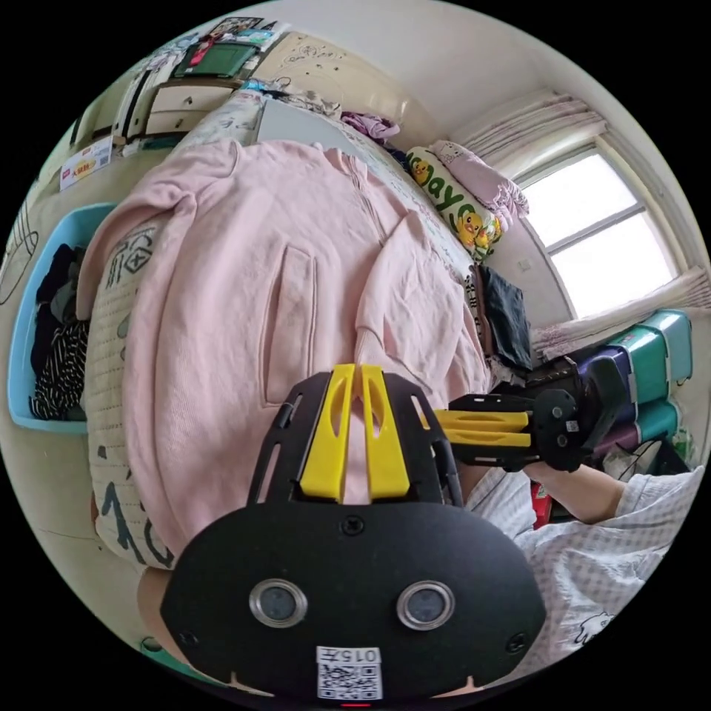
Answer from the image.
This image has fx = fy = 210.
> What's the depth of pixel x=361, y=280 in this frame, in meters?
Around 0.272m
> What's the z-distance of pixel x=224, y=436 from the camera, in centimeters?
Around 11.8cm
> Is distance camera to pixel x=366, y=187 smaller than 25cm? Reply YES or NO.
NO
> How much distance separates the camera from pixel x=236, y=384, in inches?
Around 5.3in
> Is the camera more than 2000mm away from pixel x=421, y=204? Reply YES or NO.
NO
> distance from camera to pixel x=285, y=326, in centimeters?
Around 16.9cm
